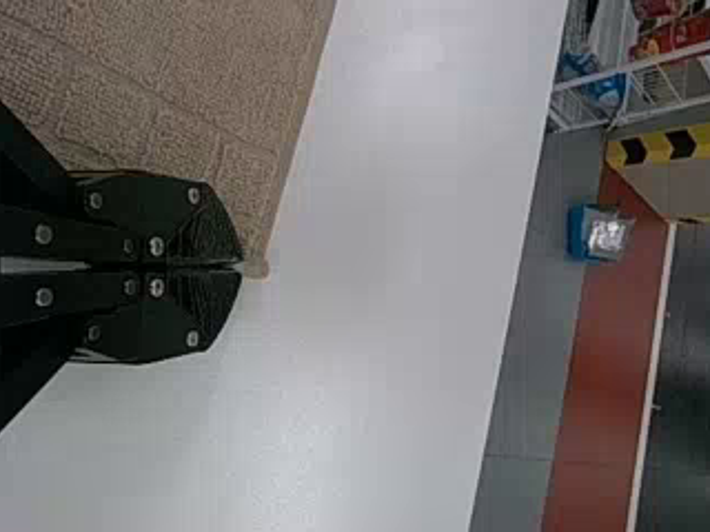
depth from camera for point <609, 451>
~83.9 inches
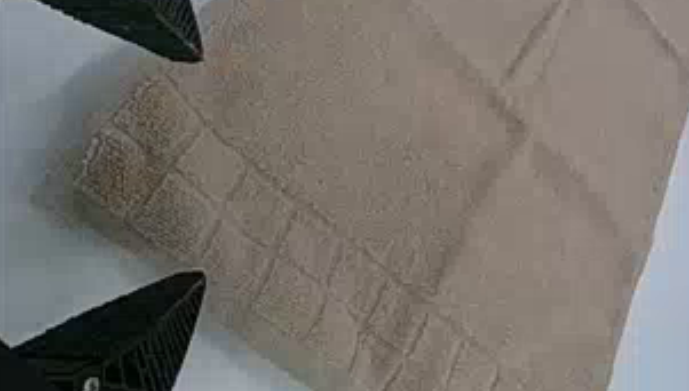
depth from camera for point <369, 149>
~10.6 inches
